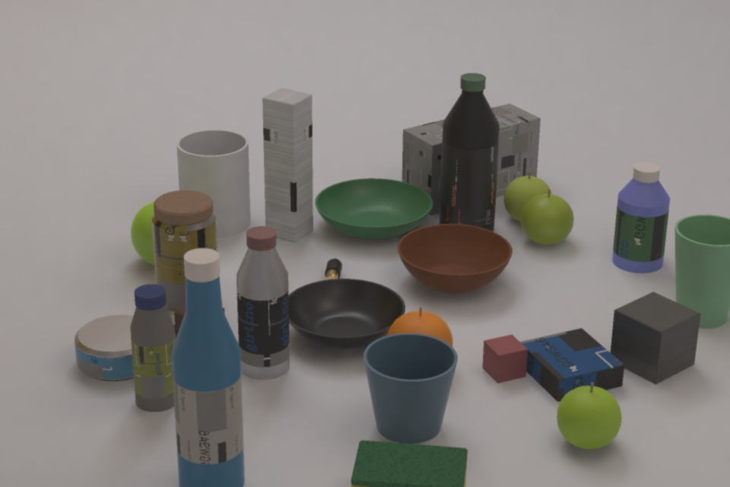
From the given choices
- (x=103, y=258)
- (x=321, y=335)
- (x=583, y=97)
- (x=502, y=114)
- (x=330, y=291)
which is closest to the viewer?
(x=321, y=335)

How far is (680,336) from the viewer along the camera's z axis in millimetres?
1500

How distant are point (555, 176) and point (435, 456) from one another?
2.441 feet

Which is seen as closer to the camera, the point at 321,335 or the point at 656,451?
the point at 656,451

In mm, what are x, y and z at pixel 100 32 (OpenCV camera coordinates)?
(-453, -361, 2516)

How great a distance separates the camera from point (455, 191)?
1781 mm

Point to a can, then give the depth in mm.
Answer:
[106, 348], 1489 mm

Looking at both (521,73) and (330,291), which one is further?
(521,73)

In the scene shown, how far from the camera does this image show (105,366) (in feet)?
4.88

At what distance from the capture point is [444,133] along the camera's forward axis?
5.799 feet

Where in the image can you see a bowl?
(344, 312)

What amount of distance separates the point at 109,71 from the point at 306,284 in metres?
0.85

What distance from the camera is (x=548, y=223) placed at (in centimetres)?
175.6

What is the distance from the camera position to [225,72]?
2338 millimetres

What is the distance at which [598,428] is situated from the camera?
4.482 ft

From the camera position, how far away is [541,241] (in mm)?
1772

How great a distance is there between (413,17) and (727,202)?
0.87 meters

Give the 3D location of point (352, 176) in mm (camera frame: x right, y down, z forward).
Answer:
(-17, -90, 1974)

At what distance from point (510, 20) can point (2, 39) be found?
87.7 centimetres
